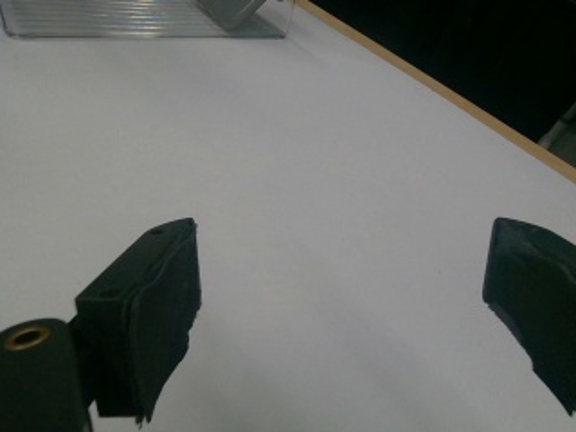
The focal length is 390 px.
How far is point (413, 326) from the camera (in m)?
0.190
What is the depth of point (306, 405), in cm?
14.9
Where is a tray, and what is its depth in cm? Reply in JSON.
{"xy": [134, 18], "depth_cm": 33.9}
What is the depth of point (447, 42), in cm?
141.6
